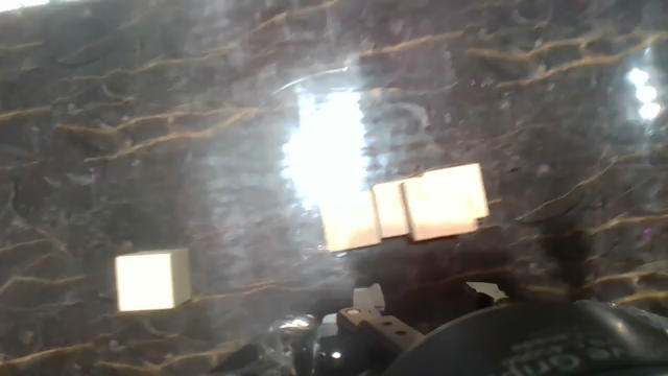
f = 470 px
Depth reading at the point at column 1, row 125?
Around 28.8 cm
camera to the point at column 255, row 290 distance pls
Around 28.1 cm
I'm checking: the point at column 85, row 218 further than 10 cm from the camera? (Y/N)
Y
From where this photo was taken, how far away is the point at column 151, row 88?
Around 28.7 cm
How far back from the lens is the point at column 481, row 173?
Around 28.0 cm
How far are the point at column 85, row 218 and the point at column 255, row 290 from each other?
Around 11.1 cm
